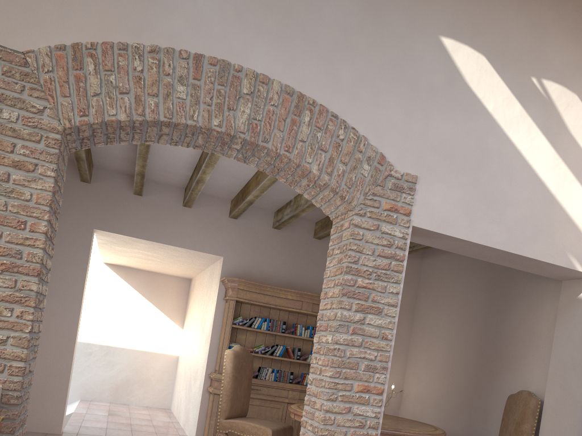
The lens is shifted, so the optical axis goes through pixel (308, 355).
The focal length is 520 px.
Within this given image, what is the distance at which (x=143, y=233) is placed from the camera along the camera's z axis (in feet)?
18.8

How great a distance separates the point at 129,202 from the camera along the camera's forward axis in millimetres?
5653

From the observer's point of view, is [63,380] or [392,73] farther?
[63,380]

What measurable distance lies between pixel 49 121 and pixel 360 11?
82.1 inches

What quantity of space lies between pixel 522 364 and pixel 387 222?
2351 millimetres

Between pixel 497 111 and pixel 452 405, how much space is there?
10.4ft

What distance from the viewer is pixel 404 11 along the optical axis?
3477mm

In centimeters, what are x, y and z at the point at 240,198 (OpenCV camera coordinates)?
(-73, -168, 551)

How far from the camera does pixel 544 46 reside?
12.8 ft

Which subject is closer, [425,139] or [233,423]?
[425,139]

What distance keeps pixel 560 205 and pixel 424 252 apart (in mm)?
2971

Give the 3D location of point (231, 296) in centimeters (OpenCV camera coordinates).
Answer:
(-87, -67, 580)

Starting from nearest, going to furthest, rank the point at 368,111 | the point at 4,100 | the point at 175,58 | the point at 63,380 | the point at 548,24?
the point at 4,100 → the point at 175,58 → the point at 368,111 → the point at 548,24 → the point at 63,380

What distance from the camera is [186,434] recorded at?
21.9 feet

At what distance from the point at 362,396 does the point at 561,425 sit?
6.49 ft

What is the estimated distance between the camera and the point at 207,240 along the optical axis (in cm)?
596

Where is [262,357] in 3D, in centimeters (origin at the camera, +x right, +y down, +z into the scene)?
(-56, 2, 621)

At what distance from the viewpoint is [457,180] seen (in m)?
3.68

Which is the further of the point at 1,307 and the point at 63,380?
the point at 63,380

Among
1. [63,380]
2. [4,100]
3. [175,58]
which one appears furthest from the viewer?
[63,380]

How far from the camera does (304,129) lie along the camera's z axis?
10.7 feet

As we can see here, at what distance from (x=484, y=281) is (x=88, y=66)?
4.33m

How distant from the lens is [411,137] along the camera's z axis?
3.54 meters
